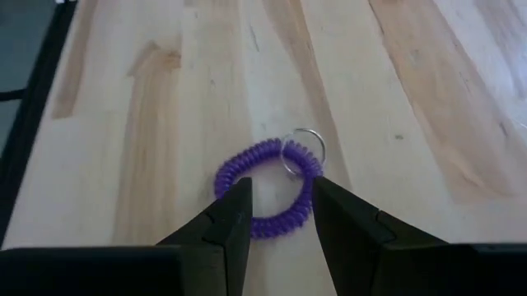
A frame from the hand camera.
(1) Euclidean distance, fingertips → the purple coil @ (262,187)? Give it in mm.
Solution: 31 millimetres
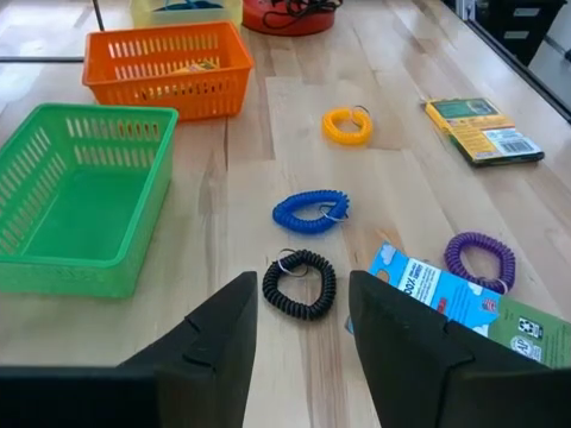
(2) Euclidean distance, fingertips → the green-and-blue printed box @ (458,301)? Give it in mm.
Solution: 158 millimetres
